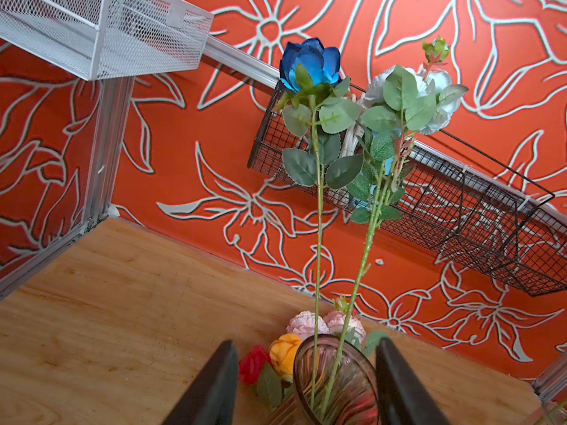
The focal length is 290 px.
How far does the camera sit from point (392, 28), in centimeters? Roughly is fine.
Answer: The depth is 46 centimeters.
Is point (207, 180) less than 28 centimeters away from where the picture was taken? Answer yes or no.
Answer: no
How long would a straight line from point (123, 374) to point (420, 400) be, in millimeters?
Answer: Around 463 millimeters, point to point.
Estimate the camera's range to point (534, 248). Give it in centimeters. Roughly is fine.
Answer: Its depth is about 61 centimeters.
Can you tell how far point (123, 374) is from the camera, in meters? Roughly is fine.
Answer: I'd estimate 0.42 meters.
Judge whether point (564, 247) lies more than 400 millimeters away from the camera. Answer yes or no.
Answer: yes
